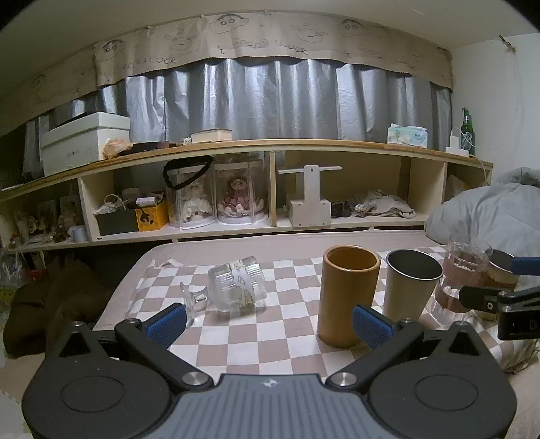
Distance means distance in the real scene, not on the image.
How far do you reckon the point at [314, 321] is from the point at [383, 43]? Round it. roughly 129 cm
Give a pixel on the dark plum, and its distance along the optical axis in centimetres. I don't see the dark plum anywhere in the frame.
